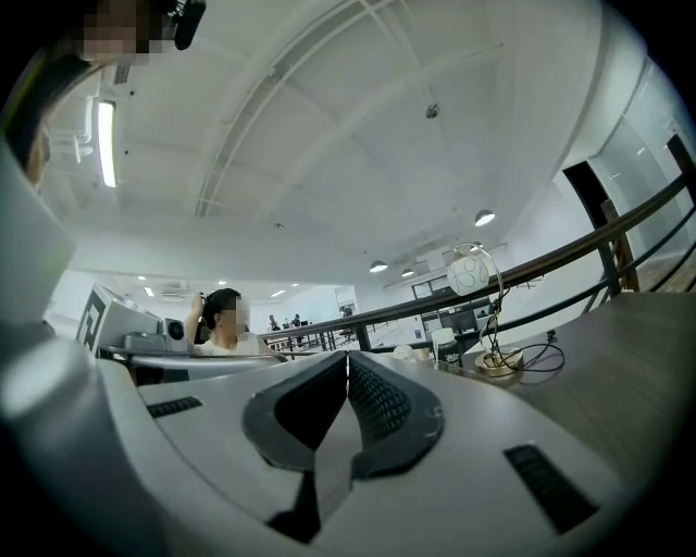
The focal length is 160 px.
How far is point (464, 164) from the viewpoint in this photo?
261.6 centimetres

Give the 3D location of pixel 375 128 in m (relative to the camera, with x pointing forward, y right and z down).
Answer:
(2.010, 0.414, -2.227)

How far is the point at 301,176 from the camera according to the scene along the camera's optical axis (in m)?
2.64

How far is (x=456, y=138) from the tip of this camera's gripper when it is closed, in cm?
371.4

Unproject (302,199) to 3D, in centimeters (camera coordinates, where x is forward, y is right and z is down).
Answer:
(314.6, -94.0, -154.4)

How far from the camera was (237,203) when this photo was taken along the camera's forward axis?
9.010ft

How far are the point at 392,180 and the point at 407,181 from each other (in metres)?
0.35

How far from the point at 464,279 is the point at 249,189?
11.105 ft

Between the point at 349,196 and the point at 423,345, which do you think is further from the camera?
the point at 349,196

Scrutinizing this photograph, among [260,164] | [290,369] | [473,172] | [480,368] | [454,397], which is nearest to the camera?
[454,397]

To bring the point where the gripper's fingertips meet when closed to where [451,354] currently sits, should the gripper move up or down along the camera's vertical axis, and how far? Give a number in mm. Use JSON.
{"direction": "down", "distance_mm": 179}

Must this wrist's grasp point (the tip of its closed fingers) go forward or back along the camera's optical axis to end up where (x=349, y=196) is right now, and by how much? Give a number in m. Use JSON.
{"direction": "forward", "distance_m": 3.241}

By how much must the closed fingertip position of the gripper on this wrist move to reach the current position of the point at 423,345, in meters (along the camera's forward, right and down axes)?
(0.674, 0.400, 0.319)

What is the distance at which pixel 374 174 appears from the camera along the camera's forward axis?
2.90 meters

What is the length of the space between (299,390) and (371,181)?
3595 mm

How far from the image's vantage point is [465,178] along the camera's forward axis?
2.98 metres

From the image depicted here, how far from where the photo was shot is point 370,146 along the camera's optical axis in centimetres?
230.6

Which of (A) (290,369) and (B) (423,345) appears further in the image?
(B) (423,345)

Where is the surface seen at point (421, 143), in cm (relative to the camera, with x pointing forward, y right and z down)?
(226.8, 126.4, -228.6)

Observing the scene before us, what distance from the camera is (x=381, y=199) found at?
11.702 ft

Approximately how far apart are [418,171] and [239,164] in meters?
3.25

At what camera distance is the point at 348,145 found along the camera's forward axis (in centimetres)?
224.0

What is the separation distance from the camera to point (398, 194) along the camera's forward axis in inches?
136.02

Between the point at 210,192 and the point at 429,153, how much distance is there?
155.51 inches

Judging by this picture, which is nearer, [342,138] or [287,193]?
[342,138]

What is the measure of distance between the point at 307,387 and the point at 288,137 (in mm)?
2855

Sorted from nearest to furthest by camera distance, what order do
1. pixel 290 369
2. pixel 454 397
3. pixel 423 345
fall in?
pixel 454 397 < pixel 290 369 < pixel 423 345
